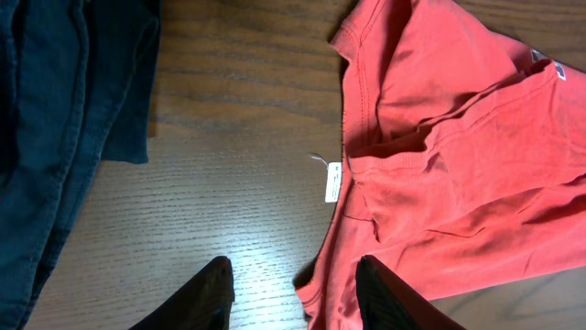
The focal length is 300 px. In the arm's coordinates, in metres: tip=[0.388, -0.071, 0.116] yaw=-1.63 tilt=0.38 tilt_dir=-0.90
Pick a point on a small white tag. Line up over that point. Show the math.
Small white tag: pixel (334, 166)
Where the gripper would land: (243, 177)
Offset right in the picture ≈ 0.071 m
Offset up in the picture ≈ 0.005 m
Picture right, in the arm's axes = (cos(yaw), sin(yaw)) = (cos(-1.63), sin(-1.63)) = (-0.059, -0.998)
Picture up, in the arm's axes = (-sin(yaw), cos(yaw)) = (0.998, -0.059)
Move = offset right × picture right + offset up × picture up = 0.071 × (-0.059, -0.998) + 0.005 × (0.998, -0.059) = (0.001, -0.071) m
Target = tip + move = (0.388, -0.071) + (0.001, -0.071) = (0.389, -0.142) m
Length of the move = √(0.001² + (-0.071)²) = 0.071 m
Lined up to begin with (within 0.02 m)? 0.071 ≥ 0.02, so no
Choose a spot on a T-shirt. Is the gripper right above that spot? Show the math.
T-shirt: pixel (461, 207)
Where the gripper would land: (243, 177)
Offset right in the picture ≈ 0.194 m
Offset up in the picture ≈ -0.038 m
Picture right, in the arm's axes = (cos(yaw), sin(yaw)) = (cos(-1.63), sin(-1.63)) = (-0.059, -0.998)
Picture up, in the arm's axes = (-sin(yaw), cos(yaw)) = (0.998, -0.059)
Move = offset right × picture right + offset up × picture up = 0.194 × (-0.059, -0.998) + (-0.038) × (0.998, -0.059) = (-0.049, -0.191) m
Target = tip + move = (0.388, -0.071) + (-0.049, -0.191) = (0.339, -0.262) m
Length of the move = √((-0.049)² + (-0.191)²) = 0.197 m
Lined up (within 0.02 m)? 0.197 ≥ 0.02, so no
